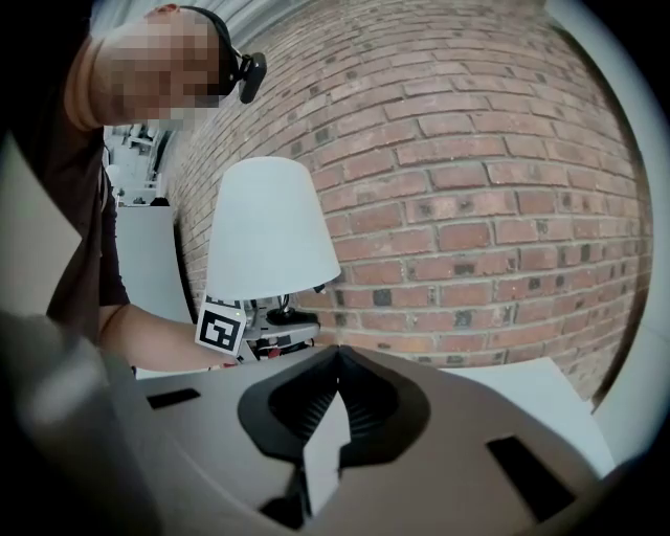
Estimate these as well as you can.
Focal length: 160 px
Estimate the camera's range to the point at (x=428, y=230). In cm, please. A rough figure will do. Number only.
29
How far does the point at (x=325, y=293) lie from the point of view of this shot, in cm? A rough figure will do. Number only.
42
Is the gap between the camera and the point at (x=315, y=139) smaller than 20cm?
no
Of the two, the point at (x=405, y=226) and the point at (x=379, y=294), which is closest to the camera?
point at (x=405, y=226)
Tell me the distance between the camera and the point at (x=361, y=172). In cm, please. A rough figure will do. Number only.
32
